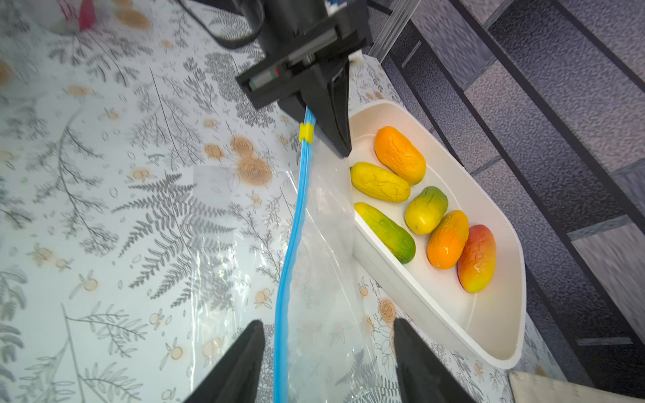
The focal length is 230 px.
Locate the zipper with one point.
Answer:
[298, 224]

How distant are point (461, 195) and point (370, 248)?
0.289 m

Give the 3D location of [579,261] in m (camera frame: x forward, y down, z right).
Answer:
(0.424, 0.103, 0.480)

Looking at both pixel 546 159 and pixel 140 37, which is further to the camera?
pixel 546 159

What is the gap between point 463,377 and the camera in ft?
1.040

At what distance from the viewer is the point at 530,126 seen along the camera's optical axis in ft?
1.494

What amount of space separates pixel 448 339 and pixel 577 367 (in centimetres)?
40.8

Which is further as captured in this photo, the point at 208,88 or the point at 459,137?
the point at 459,137

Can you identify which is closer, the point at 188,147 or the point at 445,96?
the point at 188,147

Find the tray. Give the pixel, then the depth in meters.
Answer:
(402, 296), 0.289 meters

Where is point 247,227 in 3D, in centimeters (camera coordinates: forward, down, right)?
(27.2, 2.7, -9.4)

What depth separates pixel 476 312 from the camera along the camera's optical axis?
14.18 inches

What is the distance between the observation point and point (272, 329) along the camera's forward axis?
0.236 m

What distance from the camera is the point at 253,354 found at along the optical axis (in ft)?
0.271

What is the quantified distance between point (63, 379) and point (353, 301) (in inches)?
10.24

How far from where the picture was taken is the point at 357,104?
51.8 cm

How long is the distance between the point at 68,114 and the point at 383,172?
389 millimetres

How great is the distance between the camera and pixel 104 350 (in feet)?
0.579

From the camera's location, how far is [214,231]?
25.3cm
